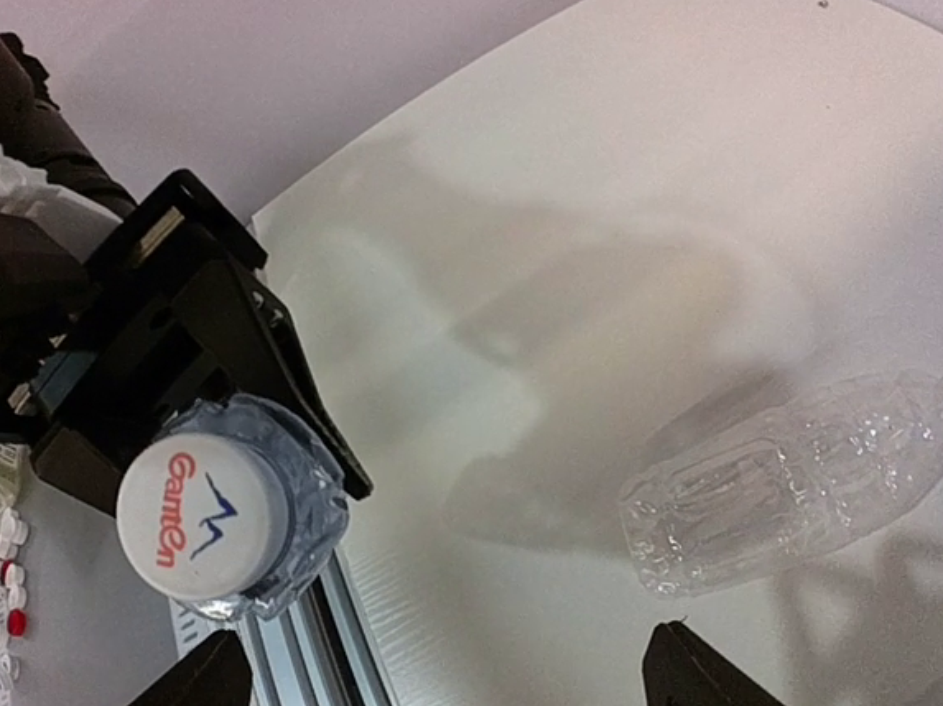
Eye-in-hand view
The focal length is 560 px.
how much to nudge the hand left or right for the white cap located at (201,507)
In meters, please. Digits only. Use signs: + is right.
-0.043
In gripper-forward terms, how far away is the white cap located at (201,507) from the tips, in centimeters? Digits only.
1.0
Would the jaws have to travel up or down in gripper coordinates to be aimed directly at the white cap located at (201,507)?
up
